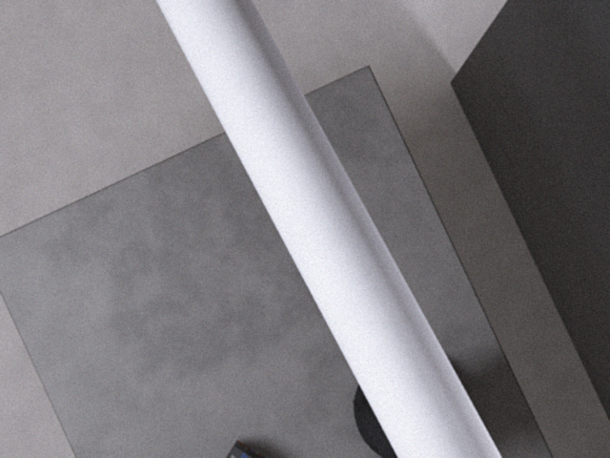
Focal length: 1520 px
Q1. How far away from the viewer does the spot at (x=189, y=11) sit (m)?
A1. 1.35 meters

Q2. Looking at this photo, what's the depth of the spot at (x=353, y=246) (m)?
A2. 1.29 meters

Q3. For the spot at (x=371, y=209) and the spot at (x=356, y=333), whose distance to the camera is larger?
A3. the spot at (x=371, y=209)

